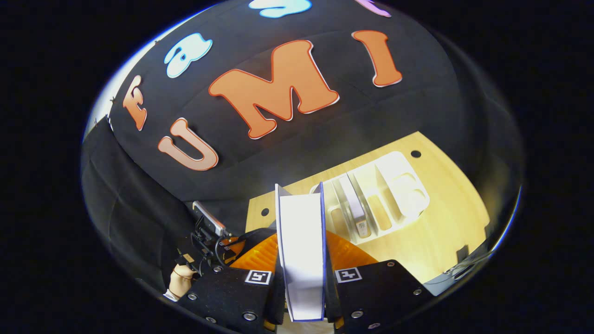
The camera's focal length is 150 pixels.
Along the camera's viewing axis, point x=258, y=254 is 9.3 centimeters out.
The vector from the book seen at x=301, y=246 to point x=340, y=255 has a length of 3.0 centimeters.
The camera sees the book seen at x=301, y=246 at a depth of 9.4 centimeters.
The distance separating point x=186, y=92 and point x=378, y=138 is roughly 82.5 centimeters.
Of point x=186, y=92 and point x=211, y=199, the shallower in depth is point x=186, y=92.
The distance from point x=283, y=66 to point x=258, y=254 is 47.1 centimeters.
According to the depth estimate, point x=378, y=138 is 60.7 centimeters from the camera.
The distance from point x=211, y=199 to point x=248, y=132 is 65.3 centimeters.
